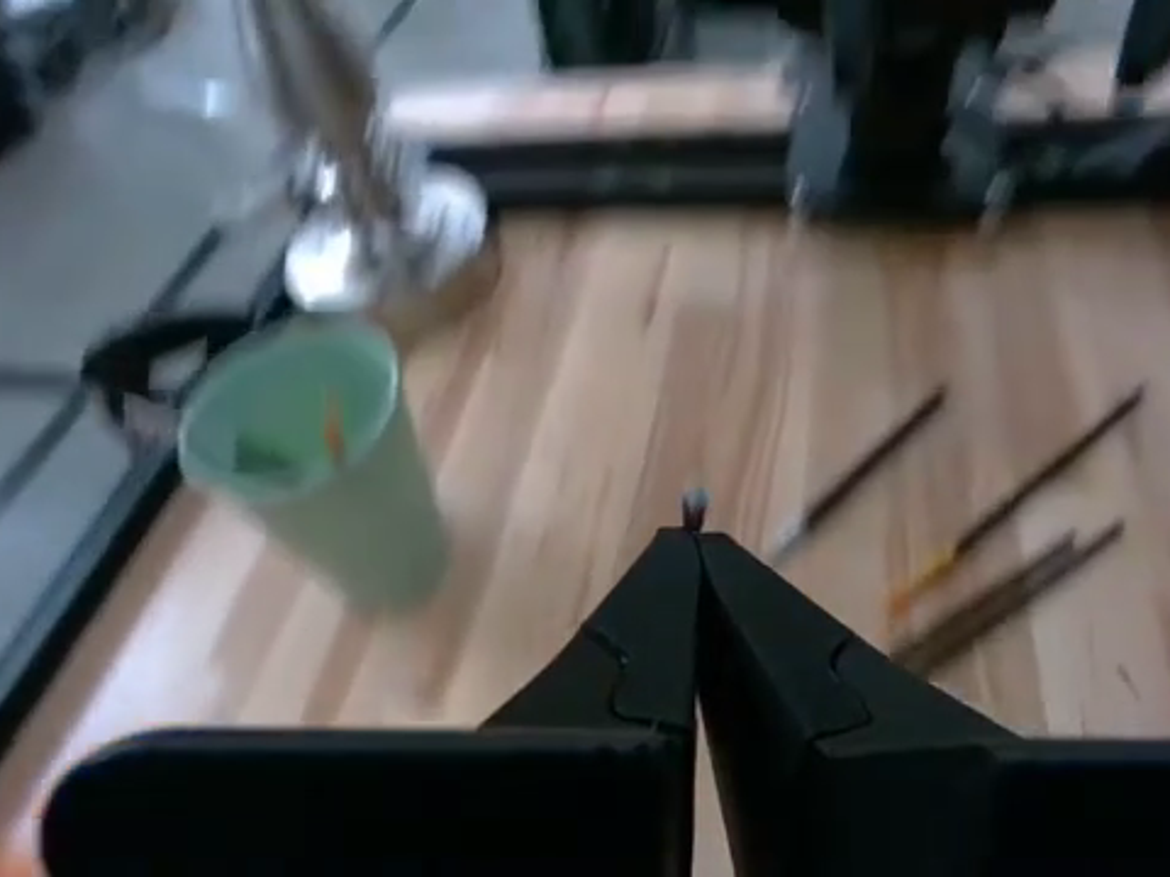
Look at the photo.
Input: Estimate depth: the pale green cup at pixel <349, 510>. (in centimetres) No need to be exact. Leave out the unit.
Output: 28
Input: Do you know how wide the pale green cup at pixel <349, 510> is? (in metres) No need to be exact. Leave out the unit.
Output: 0.07
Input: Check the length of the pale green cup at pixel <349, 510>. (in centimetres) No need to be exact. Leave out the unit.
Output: 11
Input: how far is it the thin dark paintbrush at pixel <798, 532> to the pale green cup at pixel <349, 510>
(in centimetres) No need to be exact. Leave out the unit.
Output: 18
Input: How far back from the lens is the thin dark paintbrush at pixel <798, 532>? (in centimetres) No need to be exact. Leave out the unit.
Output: 34
